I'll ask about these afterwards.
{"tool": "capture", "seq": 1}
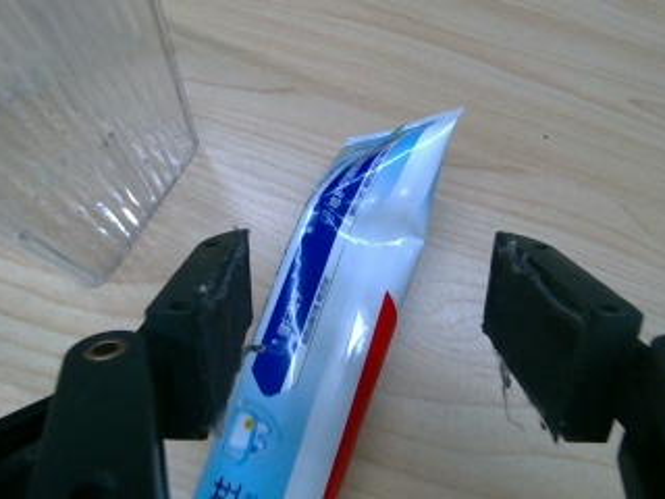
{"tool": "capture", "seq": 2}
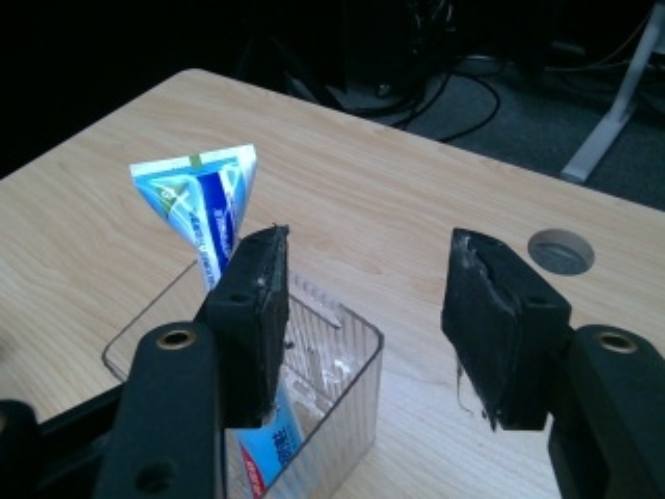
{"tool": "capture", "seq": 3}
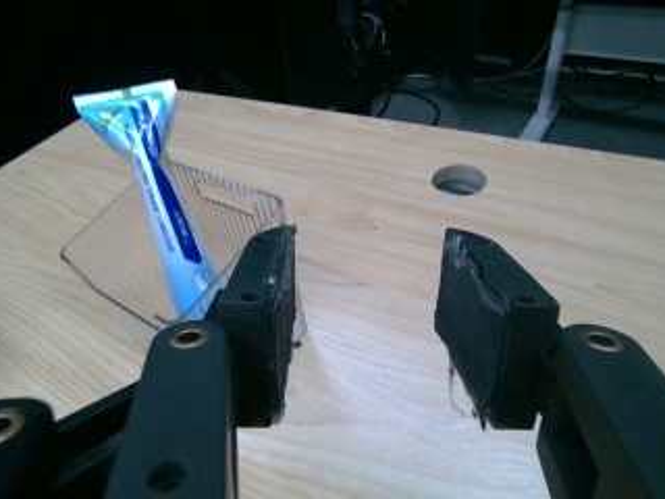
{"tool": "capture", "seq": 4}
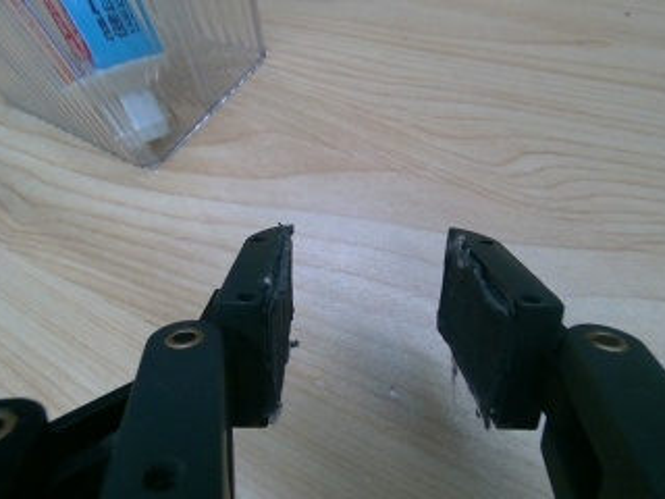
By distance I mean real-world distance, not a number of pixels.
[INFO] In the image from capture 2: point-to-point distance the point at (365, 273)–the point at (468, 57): 176.2 centimeters
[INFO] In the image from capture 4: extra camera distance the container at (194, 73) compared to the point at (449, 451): 5.6 centimeters
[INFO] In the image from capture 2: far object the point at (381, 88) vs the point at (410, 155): the point at (381, 88)
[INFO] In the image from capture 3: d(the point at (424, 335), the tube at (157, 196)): 19.4 centimeters
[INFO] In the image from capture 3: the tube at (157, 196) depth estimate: 25.8 centimeters
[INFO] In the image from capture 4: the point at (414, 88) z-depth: 18.3 centimeters
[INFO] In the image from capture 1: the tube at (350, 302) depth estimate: 14.4 centimeters
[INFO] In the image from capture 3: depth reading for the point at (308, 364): 30.7 centimeters
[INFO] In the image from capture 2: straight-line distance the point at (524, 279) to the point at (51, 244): 46.0 centimeters
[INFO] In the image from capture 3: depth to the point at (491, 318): 7.8 centimeters
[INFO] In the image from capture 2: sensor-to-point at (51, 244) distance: 42.7 centimeters
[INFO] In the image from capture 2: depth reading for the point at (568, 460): 6.8 centimeters
